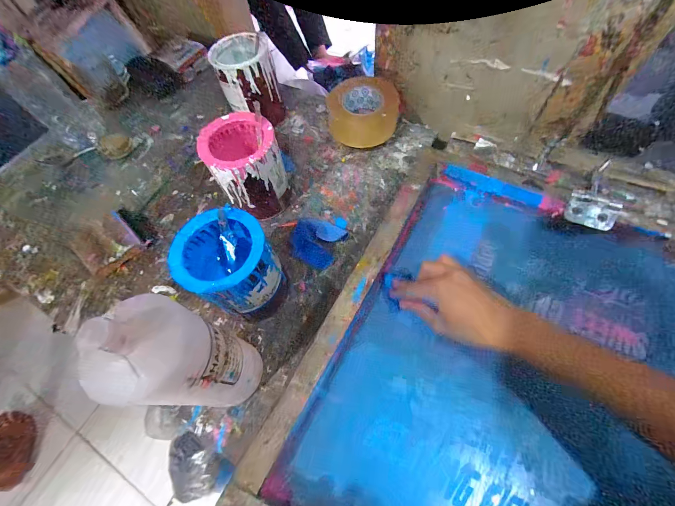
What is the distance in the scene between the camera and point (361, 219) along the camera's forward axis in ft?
1.673

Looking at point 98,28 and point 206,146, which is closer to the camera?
point 206,146

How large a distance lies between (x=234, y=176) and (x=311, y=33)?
4.712 ft

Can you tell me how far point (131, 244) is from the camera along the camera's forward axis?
49.9cm

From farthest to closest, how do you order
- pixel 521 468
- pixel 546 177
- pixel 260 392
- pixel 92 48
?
pixel 92 48 > pixel 546 177 > pixel 260 392 > pixel 521 468

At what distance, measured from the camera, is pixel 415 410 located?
0.351 m

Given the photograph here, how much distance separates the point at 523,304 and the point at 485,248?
9.6 cm

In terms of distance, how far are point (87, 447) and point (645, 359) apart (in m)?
1.366

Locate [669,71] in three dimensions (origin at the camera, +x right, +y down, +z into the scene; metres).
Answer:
(0.600, -0.328, 0.530)

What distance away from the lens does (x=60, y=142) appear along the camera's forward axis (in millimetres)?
618

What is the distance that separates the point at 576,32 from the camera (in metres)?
0.432

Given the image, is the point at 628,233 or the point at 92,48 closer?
the point at 628,233

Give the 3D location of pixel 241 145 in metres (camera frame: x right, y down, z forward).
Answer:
(-0.151, -0.170, 0.463)

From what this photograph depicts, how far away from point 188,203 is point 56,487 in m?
1.010

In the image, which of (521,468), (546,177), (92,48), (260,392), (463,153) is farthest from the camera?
(92,48)

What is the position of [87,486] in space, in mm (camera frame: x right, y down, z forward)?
(-736, 687, 863)

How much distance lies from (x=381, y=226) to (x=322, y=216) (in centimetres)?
12.8

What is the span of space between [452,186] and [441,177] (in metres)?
0.026

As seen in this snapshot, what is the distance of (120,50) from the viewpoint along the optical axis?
2.387 feet

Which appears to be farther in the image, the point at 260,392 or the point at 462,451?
the point at 260,392

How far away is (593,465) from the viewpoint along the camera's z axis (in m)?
0.296

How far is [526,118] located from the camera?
552 millimetres

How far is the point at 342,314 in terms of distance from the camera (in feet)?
1.203
